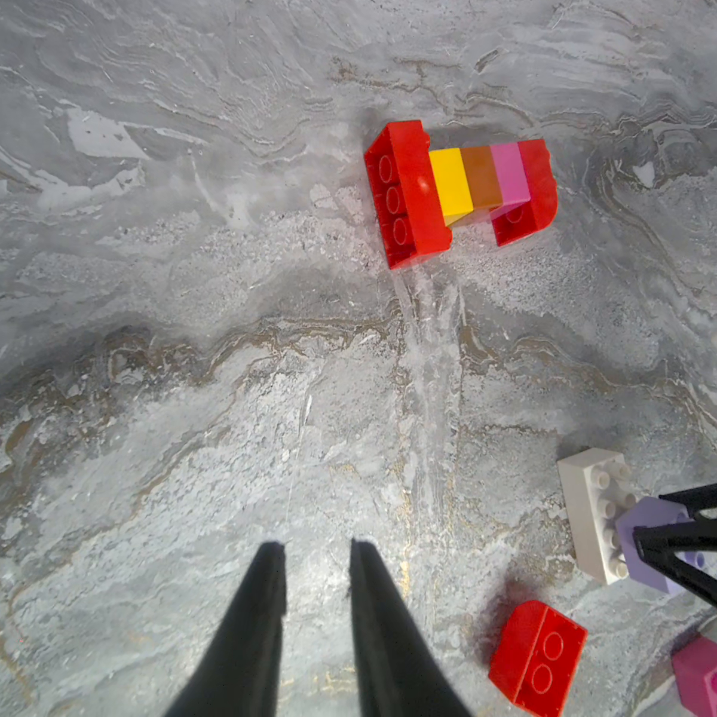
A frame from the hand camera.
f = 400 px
Moving straight along its axis, the tool tip reaches the level of the lilac brick at pixel 630,520 after 3.8 inches.
The straight-line distance between the gripper tips and the pink brick at pixel 708,677 is 12.5 inches.
The remaining forward travel before the fingers are even with the white brick at pixel 590,515 is 4.1 inches.
Seen from the wrist camera, the lilac brick at pixel 630,520 is offset from the fingertips by 6.9 inches right.
To bring the tool in line with the white brick at pixel 590,515, nudge it right.
